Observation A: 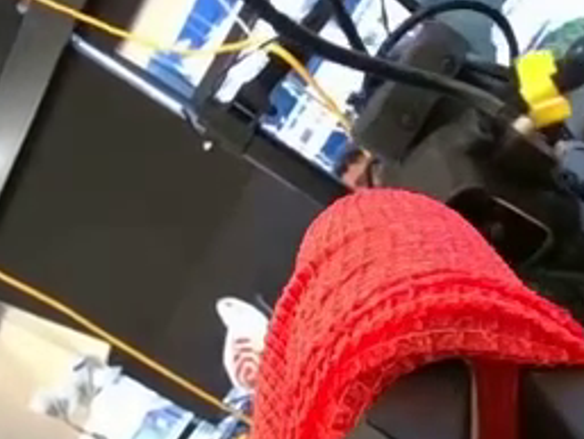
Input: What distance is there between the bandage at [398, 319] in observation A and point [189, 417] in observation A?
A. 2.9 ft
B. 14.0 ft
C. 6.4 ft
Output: B. 14.0 ft
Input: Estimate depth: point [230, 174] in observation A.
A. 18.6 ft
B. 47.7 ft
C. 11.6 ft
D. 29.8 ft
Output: C. 11.6 ft
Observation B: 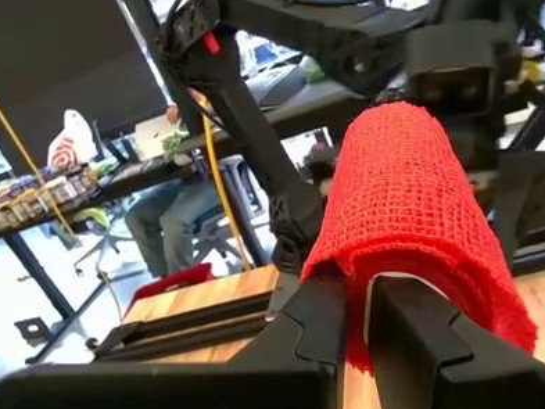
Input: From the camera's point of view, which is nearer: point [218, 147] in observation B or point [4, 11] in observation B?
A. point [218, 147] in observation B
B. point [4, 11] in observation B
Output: A. point [218, 147] in observation B
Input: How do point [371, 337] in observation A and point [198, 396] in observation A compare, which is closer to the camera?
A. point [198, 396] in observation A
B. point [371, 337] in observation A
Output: B. point [371, 337] in observation A
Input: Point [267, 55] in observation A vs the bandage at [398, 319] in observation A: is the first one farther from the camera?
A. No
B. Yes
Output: B. Yes
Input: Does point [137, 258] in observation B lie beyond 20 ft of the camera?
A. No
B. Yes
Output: A. No
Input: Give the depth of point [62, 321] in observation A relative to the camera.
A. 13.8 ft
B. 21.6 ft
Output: A. 13.8 ft
